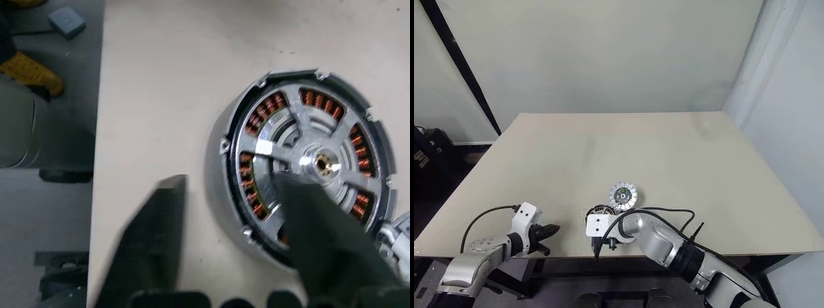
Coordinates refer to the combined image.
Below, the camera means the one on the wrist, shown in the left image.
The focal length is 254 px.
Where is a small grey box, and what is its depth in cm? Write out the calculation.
Position in the image: (67, 19)
Opposite edges: (57, 31), (75, 12)
Span in the image = sqrt((75 - 57)**2 + (31 - 12)**2) = 26 px
True span ~ 8.7 cm
Depth = focal length * true span / span in the image = 254 * 8.7 / 26 = 85.0 cm
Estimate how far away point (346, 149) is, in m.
0.120
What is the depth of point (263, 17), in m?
0.145
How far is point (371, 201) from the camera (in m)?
0.119
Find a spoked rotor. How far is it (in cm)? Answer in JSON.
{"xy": [291, 151], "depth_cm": 11.1}
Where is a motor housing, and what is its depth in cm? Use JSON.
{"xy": [255, 211], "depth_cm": 10.5}
